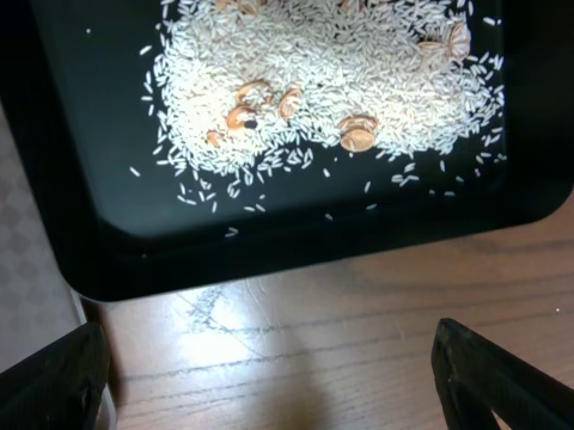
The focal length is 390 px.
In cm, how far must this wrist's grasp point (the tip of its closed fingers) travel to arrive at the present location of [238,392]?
20.0

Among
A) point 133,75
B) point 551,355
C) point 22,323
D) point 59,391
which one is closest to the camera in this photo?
point 59,391

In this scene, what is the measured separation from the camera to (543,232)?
25.9 cm

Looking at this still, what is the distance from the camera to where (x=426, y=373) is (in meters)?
0.280

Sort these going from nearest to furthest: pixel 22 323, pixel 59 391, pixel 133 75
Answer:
pixel 59 391, pixel 133 75, pixel 22 323

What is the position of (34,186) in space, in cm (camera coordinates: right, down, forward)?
(-12.6, -1.4, 18.4)

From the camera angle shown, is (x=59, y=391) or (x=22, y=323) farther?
(x=22, y=323)

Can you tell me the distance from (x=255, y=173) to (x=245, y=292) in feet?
0.257

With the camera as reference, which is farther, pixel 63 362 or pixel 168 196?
pixel 168 196

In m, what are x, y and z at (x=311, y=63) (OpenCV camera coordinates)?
(0.013, -0.083, 0.214)

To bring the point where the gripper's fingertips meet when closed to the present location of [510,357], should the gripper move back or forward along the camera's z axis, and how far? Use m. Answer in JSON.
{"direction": "back", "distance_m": 0.020}

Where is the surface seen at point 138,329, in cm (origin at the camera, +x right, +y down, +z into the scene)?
(-9.9, 7.6, 25.2)

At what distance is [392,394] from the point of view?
282 mm

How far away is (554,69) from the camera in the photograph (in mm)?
202

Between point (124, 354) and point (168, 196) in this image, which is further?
point (124, 354)

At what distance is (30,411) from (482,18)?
258 millimetres

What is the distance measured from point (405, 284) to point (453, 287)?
0.033 meters

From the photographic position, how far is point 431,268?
259 mm

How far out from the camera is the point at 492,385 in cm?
7.4

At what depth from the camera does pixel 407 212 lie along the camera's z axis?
0.241m

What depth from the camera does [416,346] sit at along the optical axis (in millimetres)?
274

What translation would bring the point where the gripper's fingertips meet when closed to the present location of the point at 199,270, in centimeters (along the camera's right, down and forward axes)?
(-4.4, -0.3, 12.3)

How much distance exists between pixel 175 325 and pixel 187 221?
0.242ft

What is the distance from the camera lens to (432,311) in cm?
26.7

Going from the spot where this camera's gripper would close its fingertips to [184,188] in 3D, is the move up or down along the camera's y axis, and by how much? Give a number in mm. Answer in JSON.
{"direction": "up", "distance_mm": 50}

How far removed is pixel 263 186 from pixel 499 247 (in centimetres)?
15.8

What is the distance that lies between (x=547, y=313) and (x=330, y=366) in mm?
152
